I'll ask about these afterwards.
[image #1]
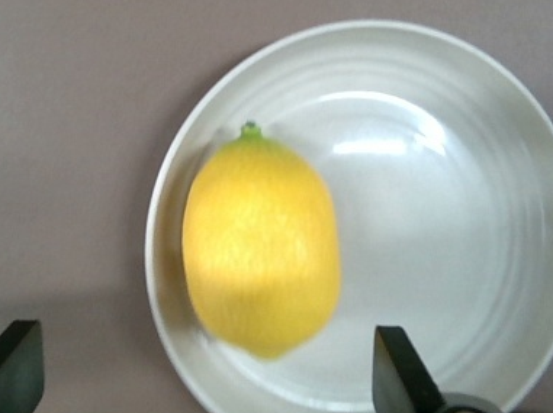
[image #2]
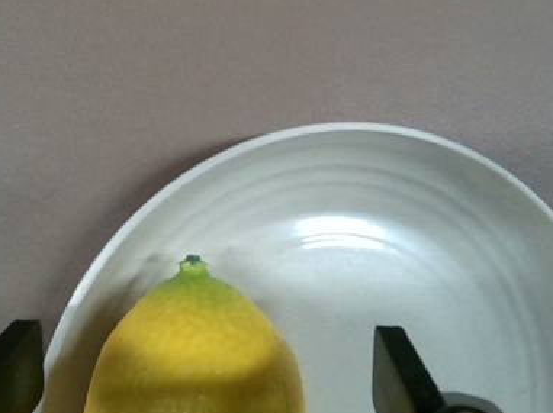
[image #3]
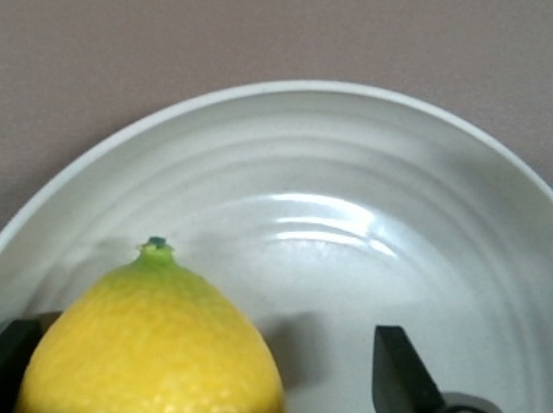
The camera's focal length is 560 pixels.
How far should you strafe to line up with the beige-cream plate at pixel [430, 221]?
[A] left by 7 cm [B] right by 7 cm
B
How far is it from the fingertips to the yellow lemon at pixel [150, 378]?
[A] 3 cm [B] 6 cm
B
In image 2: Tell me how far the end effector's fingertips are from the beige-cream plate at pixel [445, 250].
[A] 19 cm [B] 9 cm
B
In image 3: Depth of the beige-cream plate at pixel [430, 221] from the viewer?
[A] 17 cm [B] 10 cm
A
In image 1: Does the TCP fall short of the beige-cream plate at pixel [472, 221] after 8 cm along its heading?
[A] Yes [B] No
A
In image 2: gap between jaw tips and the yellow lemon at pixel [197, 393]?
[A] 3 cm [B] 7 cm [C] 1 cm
A
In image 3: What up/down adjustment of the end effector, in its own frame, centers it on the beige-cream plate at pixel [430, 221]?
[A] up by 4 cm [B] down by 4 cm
A
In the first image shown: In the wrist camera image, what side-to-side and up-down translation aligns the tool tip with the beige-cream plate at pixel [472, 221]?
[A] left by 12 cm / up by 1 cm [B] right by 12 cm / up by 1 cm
B
